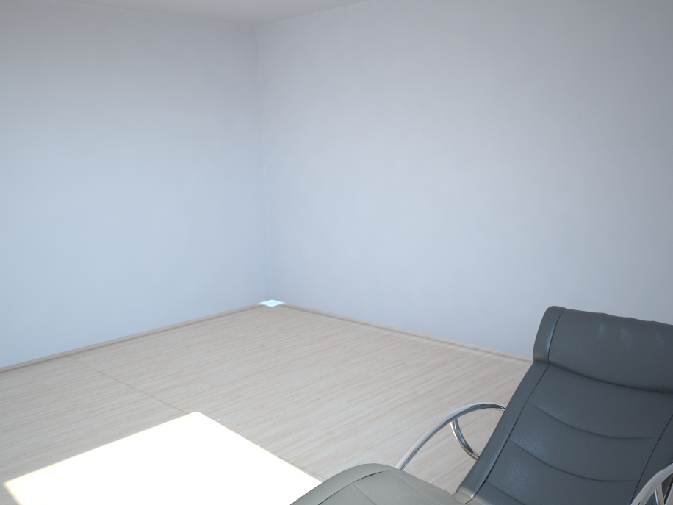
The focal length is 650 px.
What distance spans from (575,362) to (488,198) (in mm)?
2478

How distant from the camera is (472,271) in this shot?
17.5ft

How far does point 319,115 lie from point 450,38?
1.61 m

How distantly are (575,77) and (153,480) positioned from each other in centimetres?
372

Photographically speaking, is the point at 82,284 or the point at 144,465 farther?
the point at 82,284

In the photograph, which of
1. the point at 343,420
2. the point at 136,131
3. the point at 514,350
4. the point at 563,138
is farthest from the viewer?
the point at 136,131

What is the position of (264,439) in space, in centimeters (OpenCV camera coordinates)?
(-43, 112, 389)

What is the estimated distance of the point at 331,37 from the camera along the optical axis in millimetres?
6042

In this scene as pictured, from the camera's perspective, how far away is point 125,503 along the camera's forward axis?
3241 millimetres

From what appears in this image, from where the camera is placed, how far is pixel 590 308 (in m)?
4.66

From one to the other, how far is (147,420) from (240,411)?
60 centimetres

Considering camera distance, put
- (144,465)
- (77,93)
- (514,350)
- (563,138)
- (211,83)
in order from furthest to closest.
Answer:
(211,83), (77,93), (514,350), (563,138), (144,465)

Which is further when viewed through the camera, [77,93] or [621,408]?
[77,93]

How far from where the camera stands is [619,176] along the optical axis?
14.4 feet

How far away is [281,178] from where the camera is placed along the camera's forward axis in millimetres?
6827

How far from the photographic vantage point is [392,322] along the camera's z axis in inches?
237

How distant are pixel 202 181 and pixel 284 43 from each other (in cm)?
160

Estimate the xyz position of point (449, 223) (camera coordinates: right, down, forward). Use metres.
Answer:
(0.94, -0.24, 5.42)

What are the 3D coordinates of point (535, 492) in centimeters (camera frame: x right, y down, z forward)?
(76, 91, 246)

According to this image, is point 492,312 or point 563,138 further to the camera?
point 492,312

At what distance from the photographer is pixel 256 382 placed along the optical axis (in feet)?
15.8

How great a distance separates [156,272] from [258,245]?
4.07 feet

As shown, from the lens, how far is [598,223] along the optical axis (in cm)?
454
